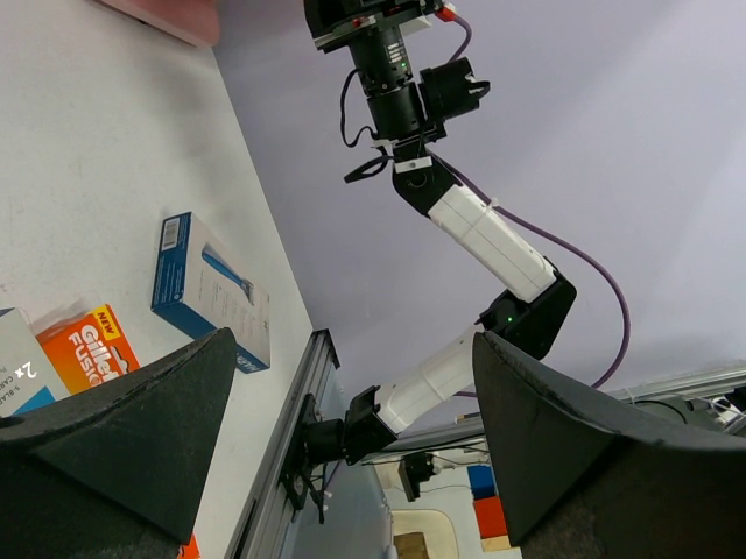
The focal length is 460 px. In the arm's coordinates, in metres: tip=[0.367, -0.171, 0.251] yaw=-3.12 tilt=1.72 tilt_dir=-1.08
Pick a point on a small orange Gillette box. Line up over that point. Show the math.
Small orange Gillette box: at (89, 352)
Spot straight below the gripper: left of the picture
Error right in the picture: about 0.026 m
Error up in the picture: about 0.134 m
Picture right, in the arm's axes = (cos(yaw), sin(yaw)) = (cos(-3.12), sin(-3.12)) = (-1.000, -0.022)
Picture up, in the arm's axes = (-sin(yaw), cos(yaw)) = (0.022, -1.000)
Move = error right * picture right + error up * picture up = 0.026 * (-1.000, -0.022) + 0.134 * (0.022, -1.000) = (-0.023, -0.135) m
Target = tip + move = (0.367, -0.171) + (-0.023, -0.135) = (0.344, -0.306) m
Length of the move = sqrt((-0.023)^2 + (-0.135)^2) = 0.137 m
Lined up before moving (within 0.02 m)? 0.137 >= 0.02, so no
